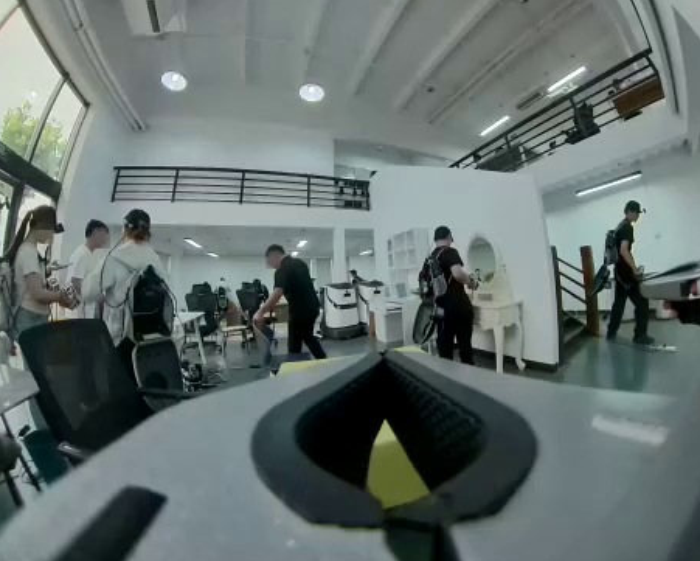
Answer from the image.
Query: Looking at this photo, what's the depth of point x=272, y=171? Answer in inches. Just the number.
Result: 193.1
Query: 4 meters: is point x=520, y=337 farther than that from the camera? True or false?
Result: False.
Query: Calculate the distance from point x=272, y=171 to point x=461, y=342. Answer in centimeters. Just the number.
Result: 501.1
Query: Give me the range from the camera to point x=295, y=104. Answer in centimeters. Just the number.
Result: 508.9
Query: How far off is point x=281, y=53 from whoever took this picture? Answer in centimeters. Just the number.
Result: 380.1
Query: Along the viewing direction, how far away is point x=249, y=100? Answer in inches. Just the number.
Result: 184.6
